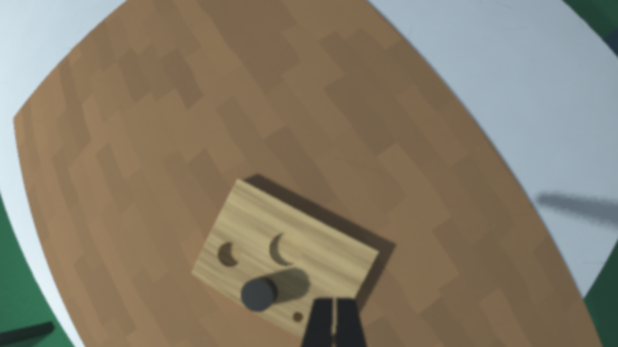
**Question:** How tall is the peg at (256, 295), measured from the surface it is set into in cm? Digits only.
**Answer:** 1.4

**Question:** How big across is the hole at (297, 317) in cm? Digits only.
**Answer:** 0.7

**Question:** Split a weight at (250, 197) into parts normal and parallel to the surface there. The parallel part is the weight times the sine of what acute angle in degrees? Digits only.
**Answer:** 0

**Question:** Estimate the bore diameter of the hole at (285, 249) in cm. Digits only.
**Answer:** 2.1

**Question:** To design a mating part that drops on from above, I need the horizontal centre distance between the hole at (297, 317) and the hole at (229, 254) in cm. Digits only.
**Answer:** 6.0

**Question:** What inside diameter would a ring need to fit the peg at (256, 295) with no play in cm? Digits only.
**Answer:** 2.1

